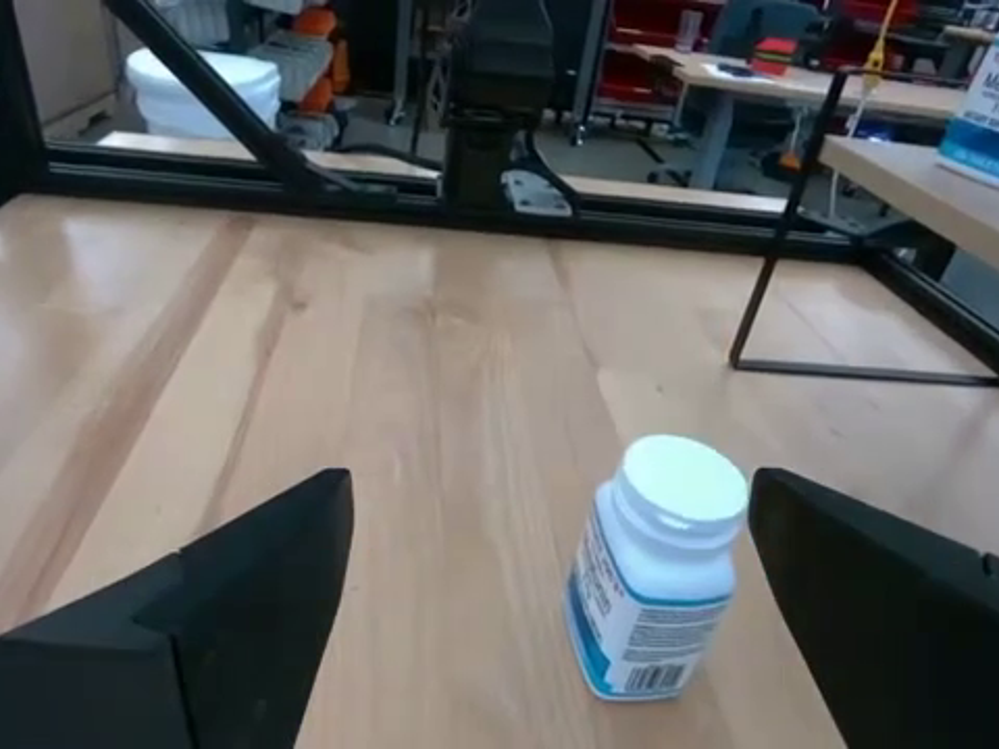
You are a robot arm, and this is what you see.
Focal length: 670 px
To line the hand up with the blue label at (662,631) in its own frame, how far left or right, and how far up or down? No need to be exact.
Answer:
It's 0.04 metres right and 0.09 metres down in the gripper's frame.
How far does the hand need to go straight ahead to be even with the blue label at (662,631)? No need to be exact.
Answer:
Around 0.07 metres forward.
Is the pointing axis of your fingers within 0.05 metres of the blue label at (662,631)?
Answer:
No.
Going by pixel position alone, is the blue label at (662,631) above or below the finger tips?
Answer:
In the photo, the blue label at (662,631) is below the finger tips.
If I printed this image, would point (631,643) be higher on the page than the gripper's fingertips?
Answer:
No.
